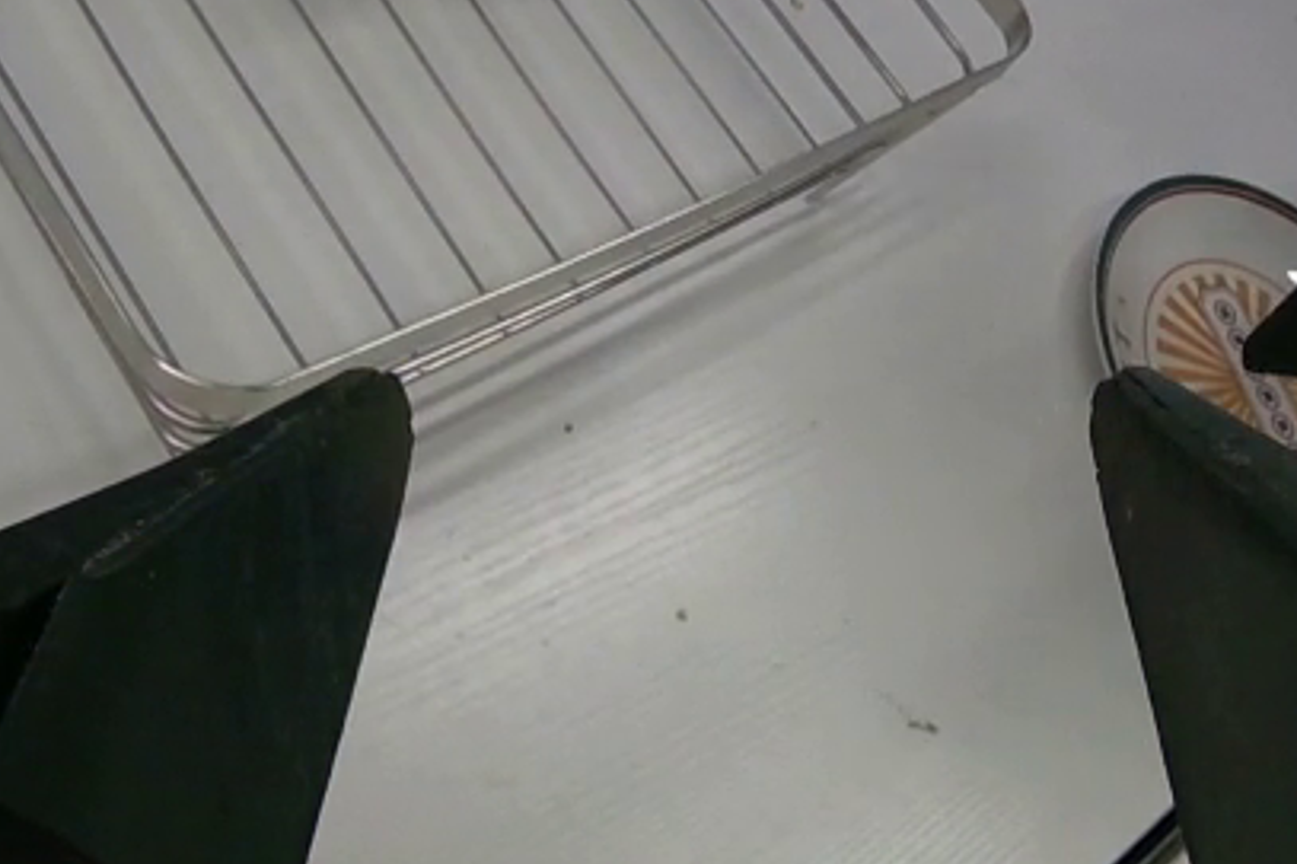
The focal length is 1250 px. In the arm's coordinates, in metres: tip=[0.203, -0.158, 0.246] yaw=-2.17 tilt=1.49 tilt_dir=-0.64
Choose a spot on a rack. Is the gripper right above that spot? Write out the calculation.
Rack: at (320, 119)
Spot straight below the gripper: (404, 769)
Error right in the picture ≈ -0.062 m
Error up in the picture ≈ 0.200 m
Picture right, in the arm's axes = (cos(yaw), sin(yaw)) = (cos(-2.17), sin(-2.17)) = (-0.564, -0.826)
Picture up, in the arm's axes = (-sin(yaw), cos(yaw)) = (0.826, -0.564)
Move = error right × picture right + error up × picture up = -0.062 × (-0.564, -0.826) + 0.200 × (0.826, -0.564) = (0.200, -0.062) m
New position = tip + move = (0.203, -0.158) + (0.200, -0.062) = (0.403, -0.220) m
Length of the move = √(0.200² + (-0.062)²) = 0.209 m
Lined up (within 0.02 m)? 0.209 ≥ 0.02, so no
